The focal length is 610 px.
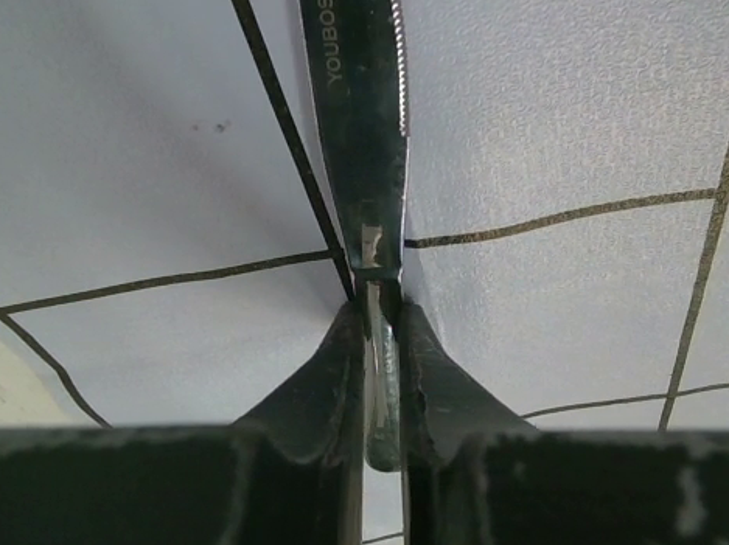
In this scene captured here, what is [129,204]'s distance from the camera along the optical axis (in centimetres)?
12.4

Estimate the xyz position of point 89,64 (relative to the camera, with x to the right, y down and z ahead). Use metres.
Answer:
(-0.046, -0.035, 0.101)

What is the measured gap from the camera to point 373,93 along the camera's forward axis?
100mm

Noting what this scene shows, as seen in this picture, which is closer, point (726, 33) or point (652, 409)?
point (726, 33)

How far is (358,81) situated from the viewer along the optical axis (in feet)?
0.323

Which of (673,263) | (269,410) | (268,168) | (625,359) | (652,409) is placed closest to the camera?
(269,410)

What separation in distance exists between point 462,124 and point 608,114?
0.027 meters

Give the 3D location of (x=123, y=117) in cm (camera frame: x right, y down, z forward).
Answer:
(-4.3, -2.8, 10.8)

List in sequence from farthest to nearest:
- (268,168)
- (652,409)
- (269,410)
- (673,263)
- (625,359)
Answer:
(652,409) → (625,359) → (673,263) → (268,168) → (269,410)

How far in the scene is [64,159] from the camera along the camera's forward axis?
11.5 cm

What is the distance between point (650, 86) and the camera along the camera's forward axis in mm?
103

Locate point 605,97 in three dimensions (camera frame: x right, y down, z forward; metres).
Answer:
(0.043, -0.031, 0.105)

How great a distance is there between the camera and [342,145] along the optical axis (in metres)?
0.106

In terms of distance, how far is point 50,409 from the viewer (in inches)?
7.19

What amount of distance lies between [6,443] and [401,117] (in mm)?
81

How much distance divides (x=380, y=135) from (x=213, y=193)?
0.038 metres

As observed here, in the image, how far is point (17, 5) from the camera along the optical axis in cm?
9.4

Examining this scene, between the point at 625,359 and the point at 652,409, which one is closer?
the point at 625,359

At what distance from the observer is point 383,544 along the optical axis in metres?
0.272

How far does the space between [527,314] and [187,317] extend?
0.276ft

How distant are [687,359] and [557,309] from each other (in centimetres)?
4.8

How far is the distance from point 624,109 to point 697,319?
7.3 cm

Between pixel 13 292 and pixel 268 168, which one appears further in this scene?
pixel 13 292
